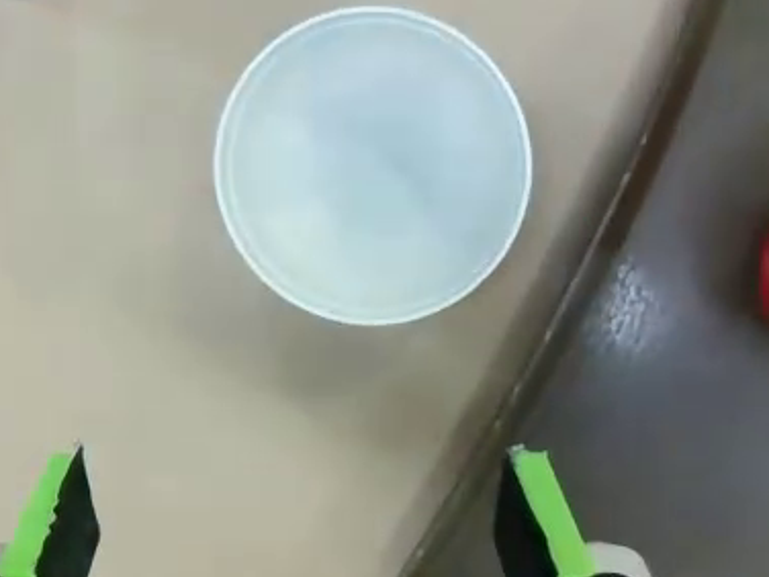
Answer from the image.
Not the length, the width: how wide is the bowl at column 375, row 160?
~11.2 cm
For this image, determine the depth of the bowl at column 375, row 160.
~29.9 cm
